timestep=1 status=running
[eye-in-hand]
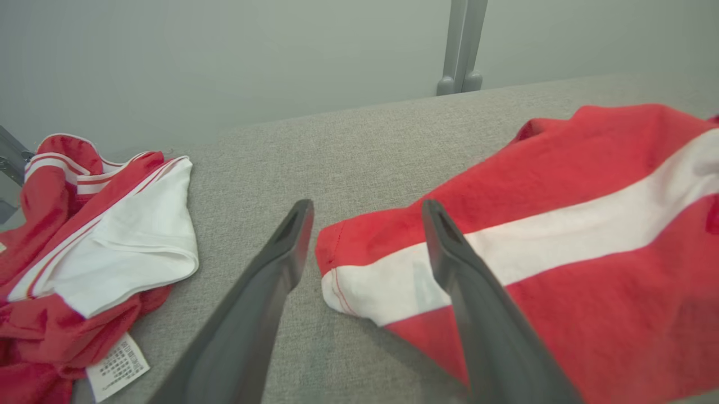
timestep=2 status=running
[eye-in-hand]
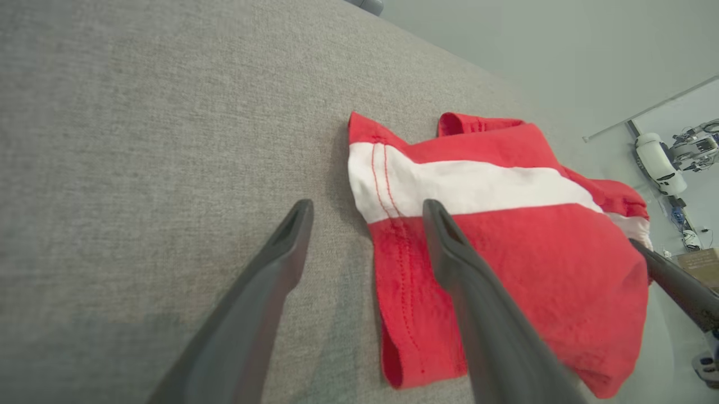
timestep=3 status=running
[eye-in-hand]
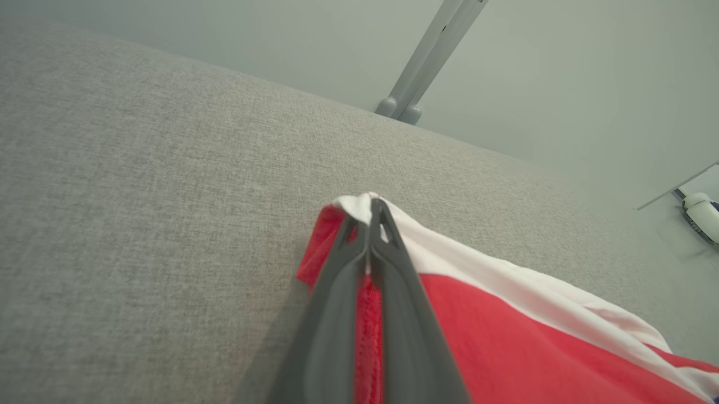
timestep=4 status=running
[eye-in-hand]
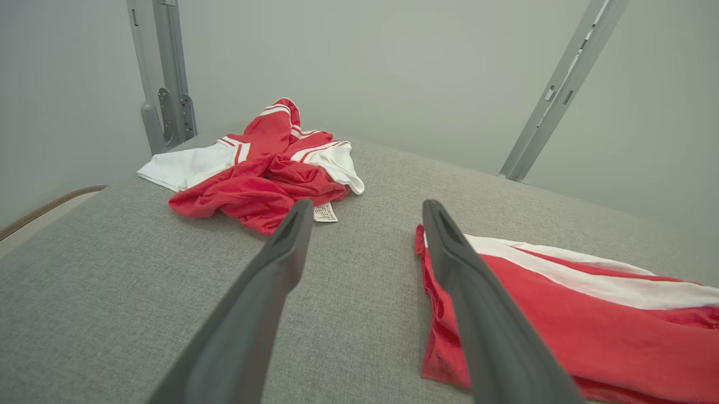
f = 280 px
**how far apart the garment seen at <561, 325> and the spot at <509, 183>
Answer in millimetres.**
~304 millimetres

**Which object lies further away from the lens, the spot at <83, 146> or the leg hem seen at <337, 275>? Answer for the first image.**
the spot at <83, 146>

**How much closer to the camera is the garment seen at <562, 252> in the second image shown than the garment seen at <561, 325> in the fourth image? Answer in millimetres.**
82 millimetres

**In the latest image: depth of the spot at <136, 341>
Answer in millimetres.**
~170 millimetres

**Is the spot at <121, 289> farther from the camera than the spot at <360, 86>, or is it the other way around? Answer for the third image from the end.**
the spot at <360, 86>

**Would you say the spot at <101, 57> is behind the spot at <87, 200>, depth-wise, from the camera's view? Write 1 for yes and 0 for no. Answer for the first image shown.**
1

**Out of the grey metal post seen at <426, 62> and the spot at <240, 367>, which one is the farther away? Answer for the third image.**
the grey metal post seen at <426, 62>

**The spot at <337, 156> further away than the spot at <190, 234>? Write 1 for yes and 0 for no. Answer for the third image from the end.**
1

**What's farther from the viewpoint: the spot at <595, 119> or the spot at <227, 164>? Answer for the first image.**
the spot at <227, 164>

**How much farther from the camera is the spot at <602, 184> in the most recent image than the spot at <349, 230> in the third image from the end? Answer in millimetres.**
620 millimetres

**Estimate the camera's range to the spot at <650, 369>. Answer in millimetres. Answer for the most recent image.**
~183 millimetres

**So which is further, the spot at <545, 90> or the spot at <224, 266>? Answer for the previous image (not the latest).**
the spot at <545, 90>

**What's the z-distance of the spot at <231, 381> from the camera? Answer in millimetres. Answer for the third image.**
~89 millimetres

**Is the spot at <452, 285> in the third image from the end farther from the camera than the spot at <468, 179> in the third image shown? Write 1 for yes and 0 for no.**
0

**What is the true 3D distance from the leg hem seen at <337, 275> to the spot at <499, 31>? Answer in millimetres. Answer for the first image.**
~647 millimetres

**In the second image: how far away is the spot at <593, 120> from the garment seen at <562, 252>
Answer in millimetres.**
~1229 millimetres

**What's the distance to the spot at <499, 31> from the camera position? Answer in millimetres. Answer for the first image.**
~570 millimetres

